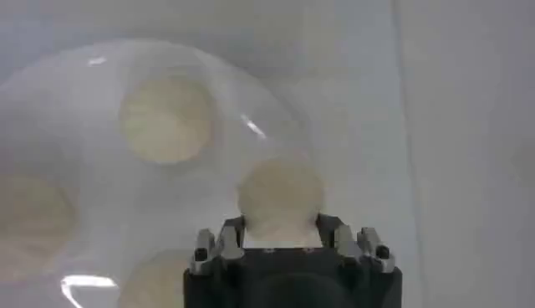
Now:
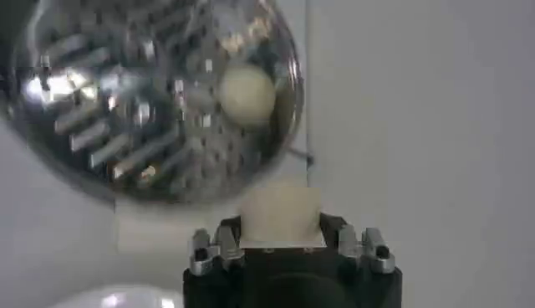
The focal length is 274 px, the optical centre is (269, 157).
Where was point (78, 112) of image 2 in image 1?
out of view
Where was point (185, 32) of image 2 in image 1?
out of view
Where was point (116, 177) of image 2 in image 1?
out of view
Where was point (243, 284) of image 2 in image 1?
on the gripper
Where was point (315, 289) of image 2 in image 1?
on the gripper
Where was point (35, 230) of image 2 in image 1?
out of view
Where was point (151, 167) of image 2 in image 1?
out of view
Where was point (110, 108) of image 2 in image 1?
out of view
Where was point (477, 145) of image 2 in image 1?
out of view
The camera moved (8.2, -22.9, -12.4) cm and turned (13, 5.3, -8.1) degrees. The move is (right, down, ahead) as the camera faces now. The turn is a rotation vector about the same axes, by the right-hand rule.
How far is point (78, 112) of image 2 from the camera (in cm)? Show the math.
In image 1: out of view, so can't triangulate
Depth by eye ~ 27.7 cm
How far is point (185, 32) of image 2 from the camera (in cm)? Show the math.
In image 1: out of view, so can't triangulate
Depth by eye ~ 34.7 cm
